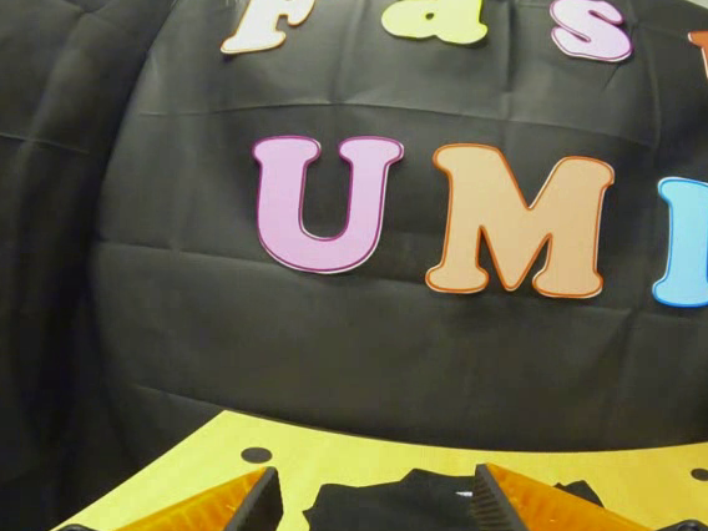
Question: depth check: point [480, 71] vs point [673, 266], which is farther
Answer: Point [480, 71].

Question: Can you estimate how far point [673, 266] is from point [591, 95] (centimetres)?
Answer: 41.4 cm.

Question: What's the distance to point [591, 95] from the camera position (centimetres)?
Answer: 61.5 cm.

Question: For this photo, is point [161, 428] or point [56, 358] closer to the camera?
Answer: Point [56, 358].

Question: How far does point [288, 367] lie from the point of view of this shot (centimetres)?
Answer: 72.5 cm.

